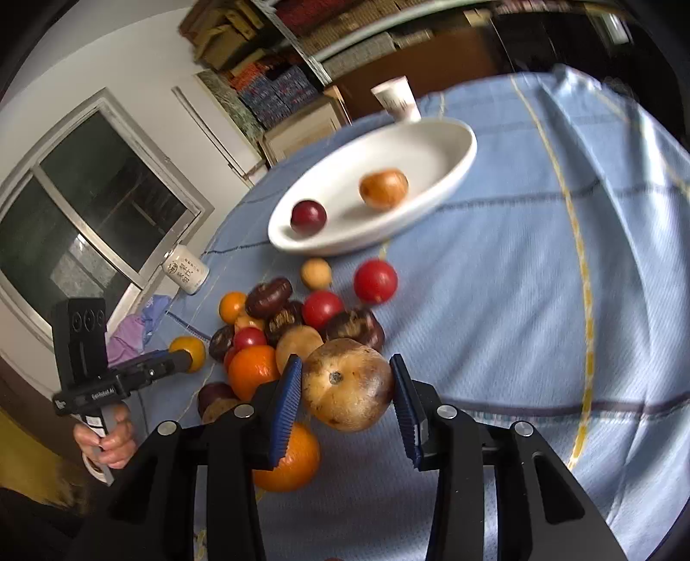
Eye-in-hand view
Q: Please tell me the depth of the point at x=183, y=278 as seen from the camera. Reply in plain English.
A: 419 millimetres, roughly.
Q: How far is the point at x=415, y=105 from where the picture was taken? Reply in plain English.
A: It's 397 millimetres away.
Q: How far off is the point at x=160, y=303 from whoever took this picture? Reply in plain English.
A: Approximately 718 millimetres.
